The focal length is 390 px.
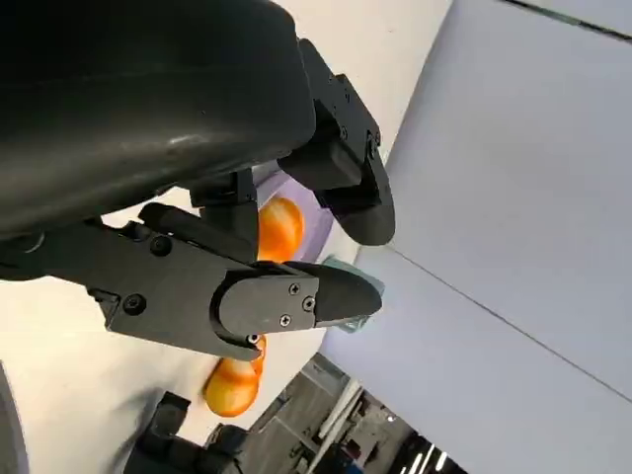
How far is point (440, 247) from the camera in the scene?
2.046 ft

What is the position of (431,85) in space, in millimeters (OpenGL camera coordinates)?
(151, 212, -533)

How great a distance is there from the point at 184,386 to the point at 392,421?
3815mm

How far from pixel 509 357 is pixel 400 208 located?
0.980 feet

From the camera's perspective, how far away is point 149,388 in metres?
0.35

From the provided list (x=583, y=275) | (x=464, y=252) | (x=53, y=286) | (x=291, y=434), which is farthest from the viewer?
(x=291, y=434)

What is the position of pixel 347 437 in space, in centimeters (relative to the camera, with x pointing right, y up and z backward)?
(25.6, -199.4, -385.2)

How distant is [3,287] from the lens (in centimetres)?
18.4

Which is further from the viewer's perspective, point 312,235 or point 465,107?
point 465,107

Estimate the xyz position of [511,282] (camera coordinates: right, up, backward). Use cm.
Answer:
(28.1, -6.6, -57.4)

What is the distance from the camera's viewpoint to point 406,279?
0.69 m

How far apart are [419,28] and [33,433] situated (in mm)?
514

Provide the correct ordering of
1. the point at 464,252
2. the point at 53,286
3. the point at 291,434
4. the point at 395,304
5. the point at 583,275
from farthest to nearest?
the point at 291,434
the point at 395,304
the point at 464,252
the point at 583,275
the point at 53,286

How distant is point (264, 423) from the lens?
3.16 m

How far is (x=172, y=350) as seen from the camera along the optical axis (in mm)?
348

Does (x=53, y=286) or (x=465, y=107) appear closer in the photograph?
(x=53, y=286)

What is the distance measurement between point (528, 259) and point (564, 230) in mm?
63

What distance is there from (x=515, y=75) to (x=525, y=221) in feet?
0.63

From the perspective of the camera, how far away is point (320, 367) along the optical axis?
1977 mm

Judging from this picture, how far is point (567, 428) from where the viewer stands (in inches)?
23.95

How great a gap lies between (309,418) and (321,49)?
4.17 metres

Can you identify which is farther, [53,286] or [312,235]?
[312,235]

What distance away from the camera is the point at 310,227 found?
0.44m
